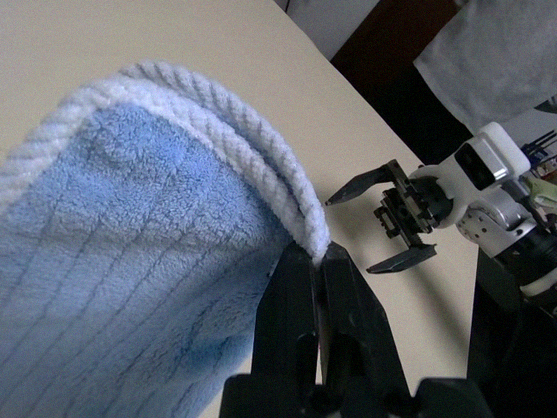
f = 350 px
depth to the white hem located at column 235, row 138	0.116 meters.
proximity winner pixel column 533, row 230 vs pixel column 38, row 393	Pixel column 38, row 393.
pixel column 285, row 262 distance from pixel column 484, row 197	0.321 meters.
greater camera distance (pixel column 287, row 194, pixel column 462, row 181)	Pixel column 462, row 181.
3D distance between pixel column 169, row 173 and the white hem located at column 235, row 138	0.025 meters.
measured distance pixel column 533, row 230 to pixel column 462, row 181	0.096 meters.
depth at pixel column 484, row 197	0.346 meters.
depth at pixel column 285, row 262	0.101 meters.
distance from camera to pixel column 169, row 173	0.113 meters.
